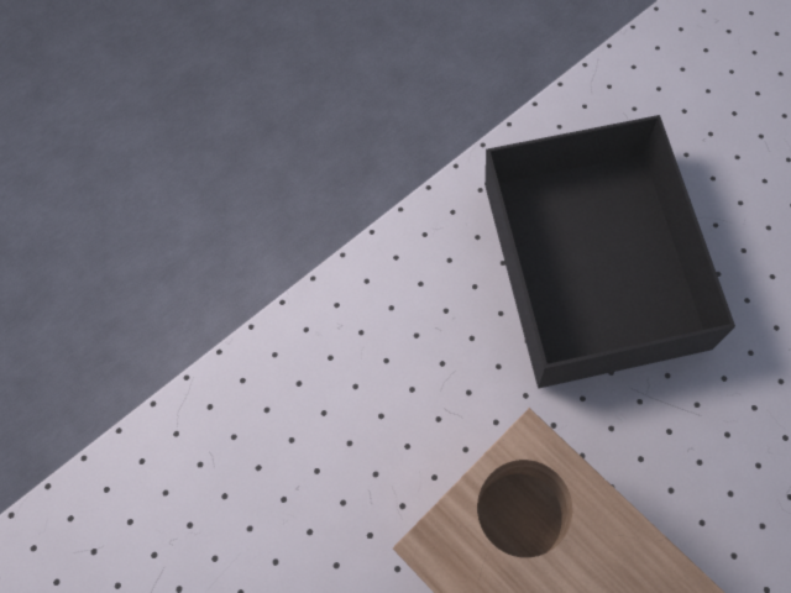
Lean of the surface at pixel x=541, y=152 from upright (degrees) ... 0°
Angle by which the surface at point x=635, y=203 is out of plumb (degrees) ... 90°
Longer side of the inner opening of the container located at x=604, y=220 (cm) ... 11 cm
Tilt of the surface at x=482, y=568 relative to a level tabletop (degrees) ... 0°
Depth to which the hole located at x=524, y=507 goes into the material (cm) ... 4 cm
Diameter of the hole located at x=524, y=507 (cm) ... 3 cm
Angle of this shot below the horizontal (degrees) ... 69°
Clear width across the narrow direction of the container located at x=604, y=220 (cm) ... 8 cm
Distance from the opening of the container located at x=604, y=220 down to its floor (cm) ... 3 cm
